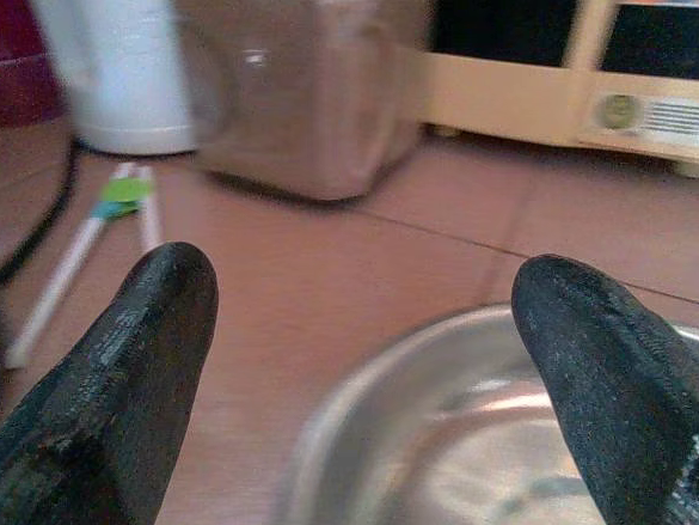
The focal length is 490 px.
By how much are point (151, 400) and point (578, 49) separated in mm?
278

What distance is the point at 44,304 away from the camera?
198 mm

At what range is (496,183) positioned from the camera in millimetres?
295

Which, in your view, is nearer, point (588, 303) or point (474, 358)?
point (588, 303)

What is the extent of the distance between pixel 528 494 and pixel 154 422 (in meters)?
0.119

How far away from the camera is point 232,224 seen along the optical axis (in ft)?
0.844

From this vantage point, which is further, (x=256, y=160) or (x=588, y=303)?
(x=256, y=160)

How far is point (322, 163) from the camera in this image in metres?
0.241

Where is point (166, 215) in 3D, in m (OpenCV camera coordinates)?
(-0.100, -0.026, 0.262)

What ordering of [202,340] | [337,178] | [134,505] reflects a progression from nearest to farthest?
1. [134,505]
2. [202,340]
3. [337,178]

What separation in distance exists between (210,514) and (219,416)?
1.31 inches

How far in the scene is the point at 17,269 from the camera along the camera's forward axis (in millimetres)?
219

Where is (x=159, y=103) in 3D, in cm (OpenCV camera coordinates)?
(-11.5, -9.6, 28.7)

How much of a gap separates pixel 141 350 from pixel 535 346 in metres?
0.071

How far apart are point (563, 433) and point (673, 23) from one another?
244mm

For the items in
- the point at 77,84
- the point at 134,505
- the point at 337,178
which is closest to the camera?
the point at 134,505

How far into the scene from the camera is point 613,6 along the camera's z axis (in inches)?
9.52

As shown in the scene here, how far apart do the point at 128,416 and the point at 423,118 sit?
27.8 centimetres

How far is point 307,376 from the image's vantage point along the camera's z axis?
17.8cm

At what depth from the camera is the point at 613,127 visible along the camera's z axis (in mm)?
272

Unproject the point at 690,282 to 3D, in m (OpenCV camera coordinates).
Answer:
(0.158, 0.009, 0.224)

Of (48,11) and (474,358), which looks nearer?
(474,358)

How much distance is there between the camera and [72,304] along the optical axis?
0.679ft
